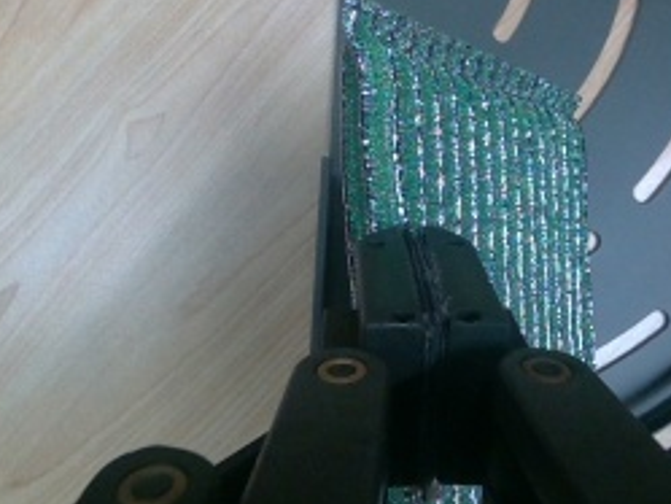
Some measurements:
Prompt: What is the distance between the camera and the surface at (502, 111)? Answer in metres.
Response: 0.162 metres

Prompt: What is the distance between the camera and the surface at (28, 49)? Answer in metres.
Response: 0.222 metres

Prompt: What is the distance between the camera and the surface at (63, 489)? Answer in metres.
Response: 0.219 metres

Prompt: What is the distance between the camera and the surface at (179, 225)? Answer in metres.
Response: 0.221 metres

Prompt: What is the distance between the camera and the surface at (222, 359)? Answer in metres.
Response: 0.220 metres

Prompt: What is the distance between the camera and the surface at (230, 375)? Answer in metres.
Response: 0.220 metres

